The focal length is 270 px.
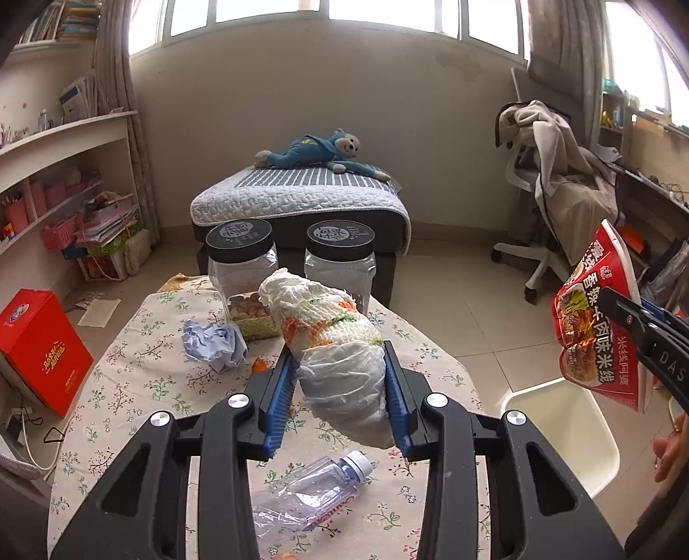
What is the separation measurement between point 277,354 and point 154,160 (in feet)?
4.091

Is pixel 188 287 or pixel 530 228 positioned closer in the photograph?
pixel 188 287

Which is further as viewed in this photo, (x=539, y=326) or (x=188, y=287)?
(x=539, y=326)

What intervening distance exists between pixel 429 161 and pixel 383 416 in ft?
4.118

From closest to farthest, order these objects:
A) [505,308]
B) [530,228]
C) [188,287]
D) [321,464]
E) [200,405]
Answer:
1. [321,464]
2. [200,405]
3. [188,287]
4. [505,308]
5. [530,228]

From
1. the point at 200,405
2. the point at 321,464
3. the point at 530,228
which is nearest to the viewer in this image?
the point at 321,464

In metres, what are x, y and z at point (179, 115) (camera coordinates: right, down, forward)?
(-0.746, -0.758, 0.884)

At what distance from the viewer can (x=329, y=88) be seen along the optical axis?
0.917 metres

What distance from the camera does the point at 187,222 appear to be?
119.1 cm

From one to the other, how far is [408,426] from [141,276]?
1294mm

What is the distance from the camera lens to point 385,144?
1073 mm

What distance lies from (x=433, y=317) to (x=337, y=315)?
2.646 ft

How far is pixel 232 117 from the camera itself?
94.1 cm

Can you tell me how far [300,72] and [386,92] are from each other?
0.374m

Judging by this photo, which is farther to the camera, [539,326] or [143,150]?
[143,150]

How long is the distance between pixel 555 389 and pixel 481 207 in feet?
3.800

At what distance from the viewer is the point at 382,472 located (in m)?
0.239

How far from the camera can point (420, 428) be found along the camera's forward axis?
0.217ft

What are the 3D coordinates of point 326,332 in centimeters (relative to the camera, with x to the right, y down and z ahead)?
(-0.7, 1.9, 9.7)

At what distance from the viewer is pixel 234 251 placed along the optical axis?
0.303 metres

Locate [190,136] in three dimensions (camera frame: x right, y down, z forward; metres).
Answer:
(-0.697, -0.662, 0.954)

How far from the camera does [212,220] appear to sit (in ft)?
2.013

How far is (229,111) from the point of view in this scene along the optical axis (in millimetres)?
921
